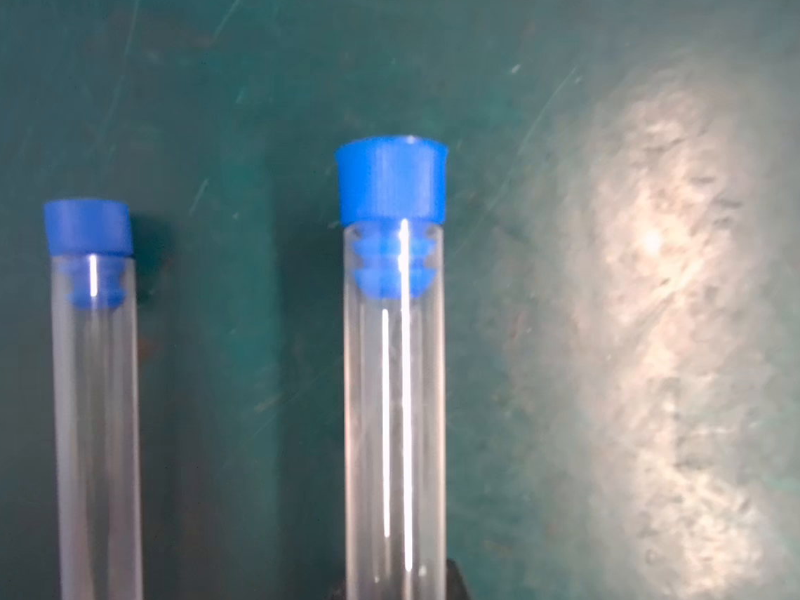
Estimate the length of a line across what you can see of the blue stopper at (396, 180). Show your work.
Real size ~ 1.6 cm
Opposite edges: (339, 182), (445, 179)
Size in pixels = sqrt((445 - 339)**2 + (182 - 179)**2) = 106 px
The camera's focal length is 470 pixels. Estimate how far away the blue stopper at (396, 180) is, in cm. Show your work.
Depth = focal length * real size / size in pixels = 470 * 1.6 / 106 = 7.1 cm
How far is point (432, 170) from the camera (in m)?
0.072
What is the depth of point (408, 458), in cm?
6.8
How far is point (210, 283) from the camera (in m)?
0.104
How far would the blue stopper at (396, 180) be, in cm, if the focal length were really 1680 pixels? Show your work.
Depth = focal length * real size / size in pixels = 1680 * 1.6 / 106 = 25.4 cm
